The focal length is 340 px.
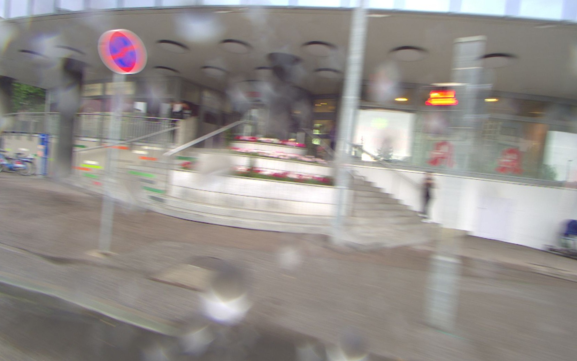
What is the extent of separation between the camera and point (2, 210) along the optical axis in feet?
24.7

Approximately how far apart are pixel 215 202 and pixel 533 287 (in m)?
6.98

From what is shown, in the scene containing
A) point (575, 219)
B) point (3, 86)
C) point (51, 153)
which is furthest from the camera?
point (3, 86)

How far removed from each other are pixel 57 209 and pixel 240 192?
4.23 m

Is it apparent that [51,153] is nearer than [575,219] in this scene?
No

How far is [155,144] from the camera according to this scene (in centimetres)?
1616

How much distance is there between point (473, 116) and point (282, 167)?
5.83m

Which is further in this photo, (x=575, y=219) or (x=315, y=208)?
(x=575, y=219)

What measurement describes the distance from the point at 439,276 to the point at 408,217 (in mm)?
5479

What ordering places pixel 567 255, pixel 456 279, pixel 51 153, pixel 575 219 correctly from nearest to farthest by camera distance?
pixel 456 279
pixel 567 255
pixel 575 219
pixel 51 153

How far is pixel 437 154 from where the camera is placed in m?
12.5

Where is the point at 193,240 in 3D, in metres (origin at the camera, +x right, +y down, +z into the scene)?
(-1.81, 1.10, 6.60)

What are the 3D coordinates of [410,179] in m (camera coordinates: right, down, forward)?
(4.50, -0.02, 12.46)

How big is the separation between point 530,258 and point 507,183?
3.95m

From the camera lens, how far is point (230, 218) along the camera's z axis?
805 cm

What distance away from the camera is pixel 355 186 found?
960 centimetres

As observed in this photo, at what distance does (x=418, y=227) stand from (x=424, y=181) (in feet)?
6.39

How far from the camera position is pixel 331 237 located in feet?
25.7

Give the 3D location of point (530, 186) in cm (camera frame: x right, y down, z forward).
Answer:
(887, 20, 1221)

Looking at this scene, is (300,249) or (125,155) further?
(125,155)

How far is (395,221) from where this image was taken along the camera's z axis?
34.4 ft

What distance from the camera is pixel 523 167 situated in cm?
1235

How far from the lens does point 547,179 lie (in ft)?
40.1
